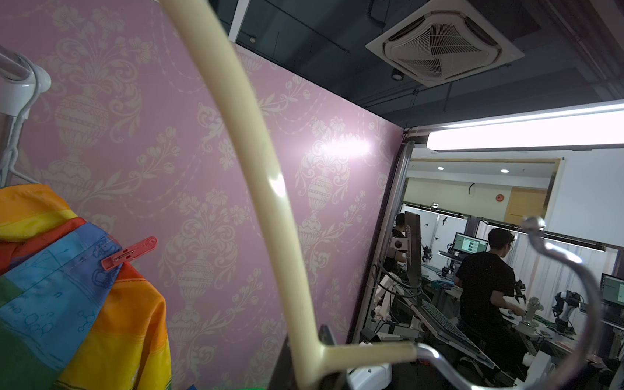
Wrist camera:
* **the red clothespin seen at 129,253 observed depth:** 0.28 meters
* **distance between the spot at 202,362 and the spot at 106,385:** 0.45 meters
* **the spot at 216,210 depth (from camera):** 0.62 meters
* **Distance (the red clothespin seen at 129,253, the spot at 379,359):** 0.30 meters
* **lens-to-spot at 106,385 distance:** 0.26 meters
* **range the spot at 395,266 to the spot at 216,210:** 0.60 meters
